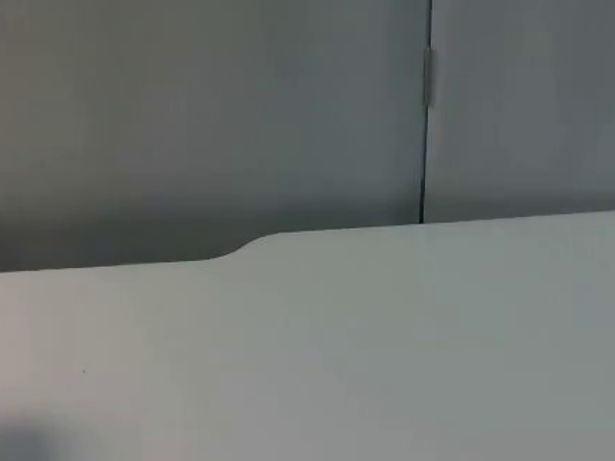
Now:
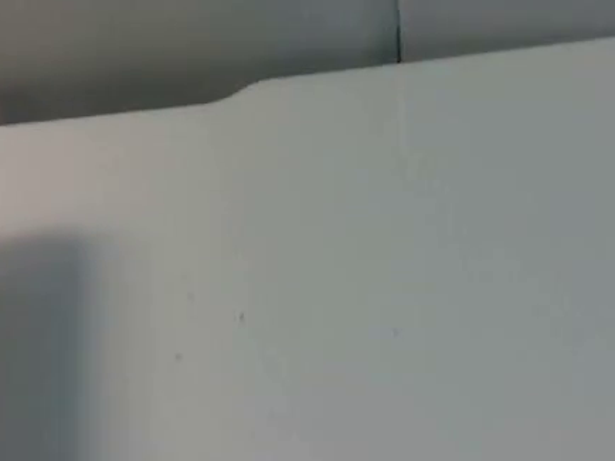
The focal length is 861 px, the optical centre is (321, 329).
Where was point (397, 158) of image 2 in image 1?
[423, 345]
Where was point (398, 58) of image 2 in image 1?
[420, 219]
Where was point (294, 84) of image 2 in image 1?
[306, 243]
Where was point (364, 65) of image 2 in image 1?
[384, 223]
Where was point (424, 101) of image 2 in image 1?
[452, 274]
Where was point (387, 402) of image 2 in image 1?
out of view
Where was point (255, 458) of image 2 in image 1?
out of view
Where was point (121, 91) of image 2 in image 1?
[114, 238]
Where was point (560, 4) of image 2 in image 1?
[601, 173]
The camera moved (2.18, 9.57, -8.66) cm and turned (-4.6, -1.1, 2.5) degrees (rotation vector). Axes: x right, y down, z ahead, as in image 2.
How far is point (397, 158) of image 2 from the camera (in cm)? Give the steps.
In image 1: (423, 345)
Lens distortion: small
With the camera's turn undone = (423, 345) rotated by (4.6, 1.1, -2.5) degrees = (439, 271)
Shift in y = 271 - 158 = 113 px
Pixels from centre = 271 - 329 = -58 px
Depth = (focal length × move down - pixels from centre × move ahead) / shift = (861 × 9.57 - (-58) × (-8.66)) / 113 = (8239.77 - 502.28) / 113 = 7737.49 / 113 = 68.5 cm
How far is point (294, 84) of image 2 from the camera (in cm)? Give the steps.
In image 1: (306, 243)
Lens distortion: small
With the camera's turn undone = (306, 243) rotated by (4.6, 1.1, -2.5) degrees = (317, 173)
Shift in y = 173 - 84 = 89 px
Pixels from centre = 173 - 329 = -156 px
Depth = (focal length × move down - pixels from centre × move ahead) / shift = (861 × 9.57 - (-156) × (-8.66)) / 89 = (8239.77 - 1350.96) / 89 = 6888.81 / 89 = 77.4 cm
